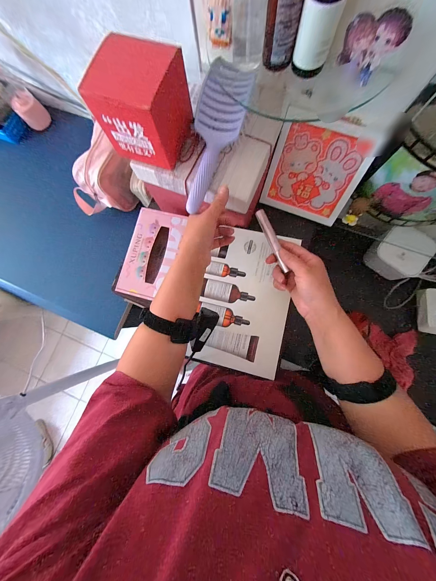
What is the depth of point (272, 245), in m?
0.347
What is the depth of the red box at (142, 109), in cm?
30.2
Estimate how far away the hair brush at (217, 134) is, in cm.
33.0
